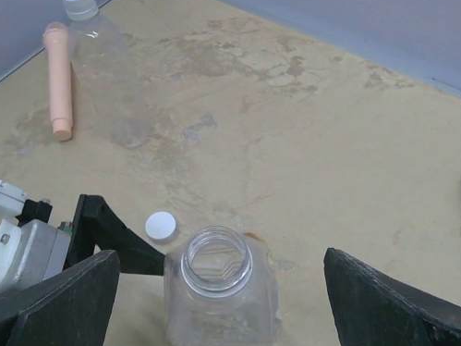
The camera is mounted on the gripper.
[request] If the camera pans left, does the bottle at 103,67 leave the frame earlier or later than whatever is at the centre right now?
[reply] later
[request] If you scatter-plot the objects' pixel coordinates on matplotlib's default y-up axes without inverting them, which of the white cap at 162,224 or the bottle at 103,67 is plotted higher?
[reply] the white cap
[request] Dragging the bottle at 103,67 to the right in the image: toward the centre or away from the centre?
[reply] toward the centre
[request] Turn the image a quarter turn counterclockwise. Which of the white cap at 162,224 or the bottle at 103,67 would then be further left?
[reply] the bottle
